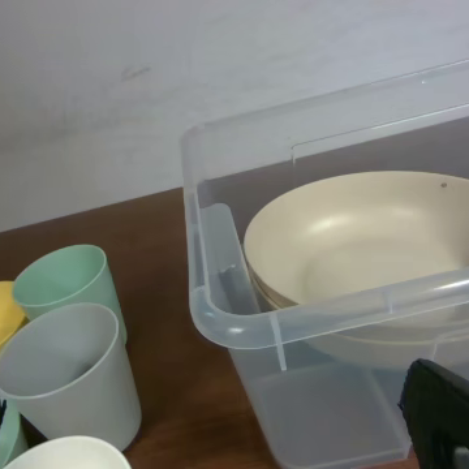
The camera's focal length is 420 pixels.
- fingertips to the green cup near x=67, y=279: 29.2cm
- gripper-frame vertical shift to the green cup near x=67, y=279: 12.1cm down
